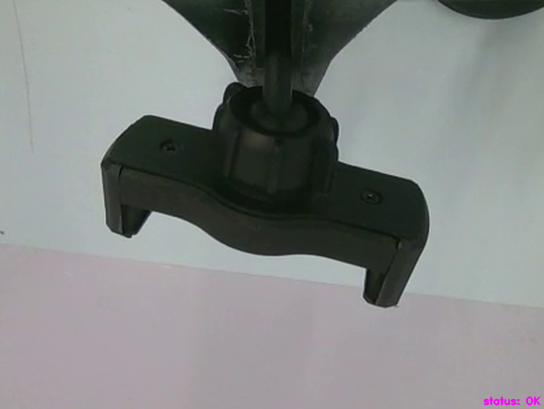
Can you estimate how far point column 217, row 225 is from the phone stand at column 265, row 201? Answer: ~13 mm
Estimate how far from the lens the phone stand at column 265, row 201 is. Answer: ~119 mm
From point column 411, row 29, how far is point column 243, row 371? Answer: ~244 mm
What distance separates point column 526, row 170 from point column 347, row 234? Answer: ~279 mm
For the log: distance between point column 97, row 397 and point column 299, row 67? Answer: ~285 mm
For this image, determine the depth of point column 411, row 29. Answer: ~292 mm
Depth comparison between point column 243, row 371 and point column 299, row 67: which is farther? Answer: point column 243, row 371
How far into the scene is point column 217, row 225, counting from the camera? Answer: ~121 mm
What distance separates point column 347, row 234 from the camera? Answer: ~120 mm
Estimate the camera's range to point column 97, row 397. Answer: ~323 mm
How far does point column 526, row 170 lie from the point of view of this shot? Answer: ~348 mm
